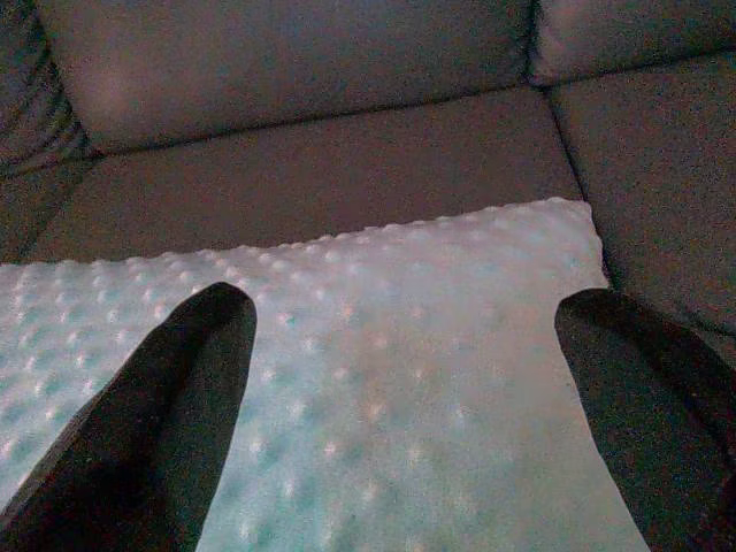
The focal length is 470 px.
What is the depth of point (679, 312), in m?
0.267
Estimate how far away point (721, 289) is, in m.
0.267
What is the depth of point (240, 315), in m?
0.093
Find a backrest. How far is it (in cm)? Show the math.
Location: (165, 71)
Endpoints: (62, 75), (522, 75)
Size in pixels = 522 - 62 = 460 px
Real size: about 48.5 cm
Depth = focal length * real size / size in pixels = 470 * 48.5 / 460 = 49.6 cm
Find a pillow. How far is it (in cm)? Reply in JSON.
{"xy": [412, 419], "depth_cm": 13.7}
